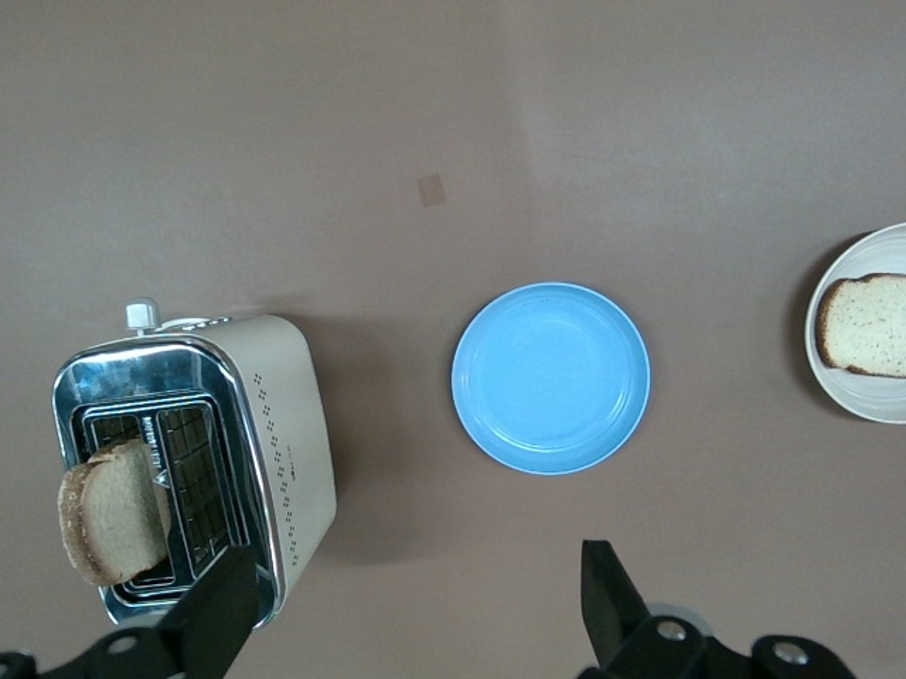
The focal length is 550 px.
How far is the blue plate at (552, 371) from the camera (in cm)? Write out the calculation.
Actual size ≈ 20.0 cm
Edge pixels: (452, 379), (649, 379)
Size in the image = 649 - 452 = 197 px
Distance from the camera = focal length * actual size / size in the image = 550 * 20.0 / 197 = 55.8 cm
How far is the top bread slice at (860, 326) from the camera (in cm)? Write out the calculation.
Actual size ≈ 9.7 cm
Edge pixels: (860, 277), (860, 374)
Size in the image = 374 - 277 = 97 px
Distance from the camera = focal length * actual size / size in the image = 550 * 9.7 / 97 = 55.0 cm
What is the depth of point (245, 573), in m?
0.14
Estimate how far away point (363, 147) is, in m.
0.55
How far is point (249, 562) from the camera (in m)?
0.15
